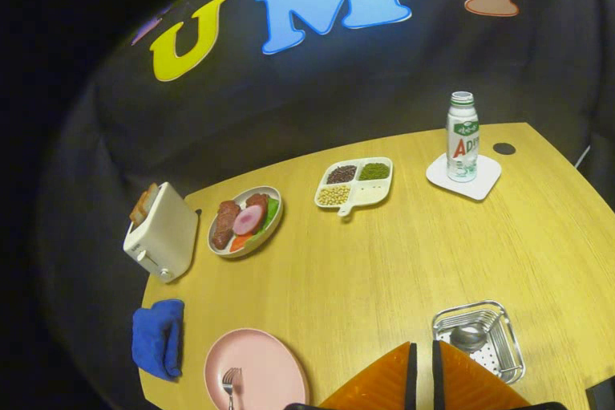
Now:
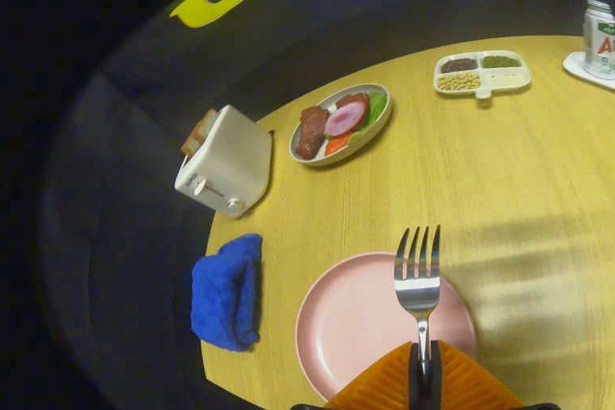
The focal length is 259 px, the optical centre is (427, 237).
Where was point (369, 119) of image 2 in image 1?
[263, 225]
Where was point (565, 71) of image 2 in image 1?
[425, 177]
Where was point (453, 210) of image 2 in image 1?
[305, 307]
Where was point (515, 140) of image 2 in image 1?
[358, 253]
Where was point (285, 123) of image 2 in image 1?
[210, 206]
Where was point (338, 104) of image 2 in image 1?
[247, 202]
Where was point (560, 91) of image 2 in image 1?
[411, 202]
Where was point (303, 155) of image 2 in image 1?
[216, 245]
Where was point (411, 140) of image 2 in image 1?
[288, 246]
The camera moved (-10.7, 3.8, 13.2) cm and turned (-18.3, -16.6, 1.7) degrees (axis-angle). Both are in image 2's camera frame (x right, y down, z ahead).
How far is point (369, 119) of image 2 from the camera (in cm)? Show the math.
In image 1: (263, 225)
Lens distortion: too large to triangulate
Depth: about 37.3 cm
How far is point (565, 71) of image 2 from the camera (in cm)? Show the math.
In image 1: (425, 177)
Lens distortion: too large to triangulate
Depth: about 32.0 cm
